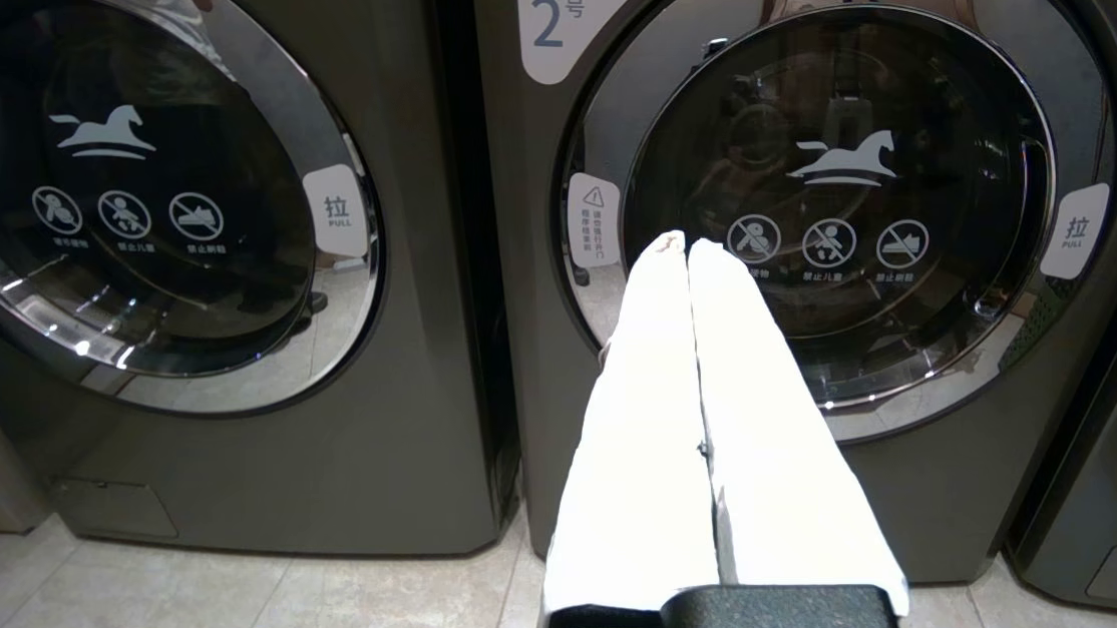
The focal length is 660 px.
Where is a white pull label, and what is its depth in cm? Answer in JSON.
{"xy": [1082, 207], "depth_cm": 62.1}
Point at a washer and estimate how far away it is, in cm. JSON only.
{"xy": [249, 390], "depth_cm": 78.3}
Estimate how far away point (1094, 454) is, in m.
0.791
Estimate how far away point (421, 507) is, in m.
0.903
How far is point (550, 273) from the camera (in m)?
0.687
